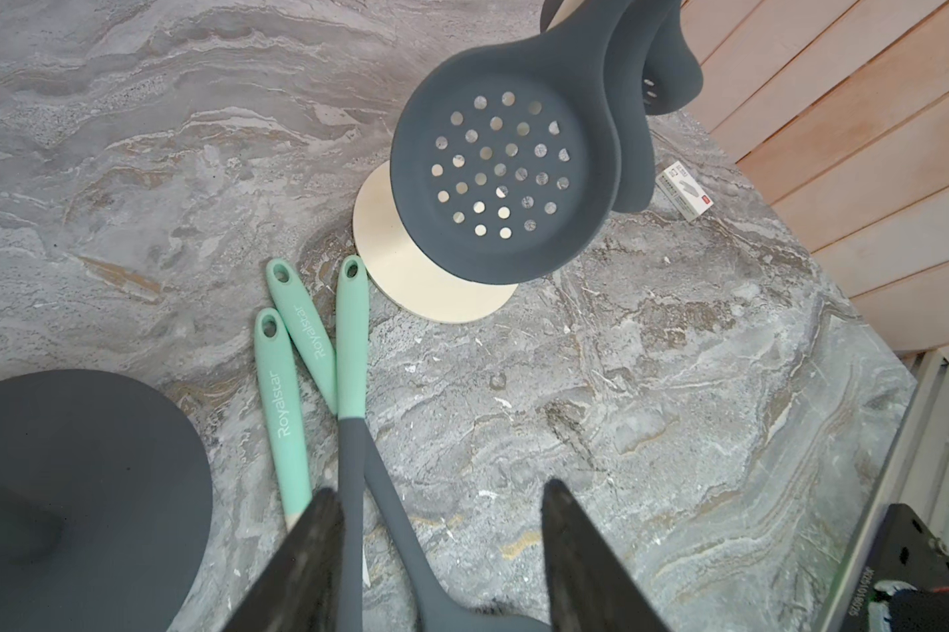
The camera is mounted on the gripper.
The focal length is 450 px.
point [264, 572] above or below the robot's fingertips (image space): below
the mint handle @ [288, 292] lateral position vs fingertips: 96 millimetres to the left
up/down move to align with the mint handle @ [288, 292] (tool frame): 60 millimetres down
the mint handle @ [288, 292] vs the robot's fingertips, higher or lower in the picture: higher
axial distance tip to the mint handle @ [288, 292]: 176 millimetres
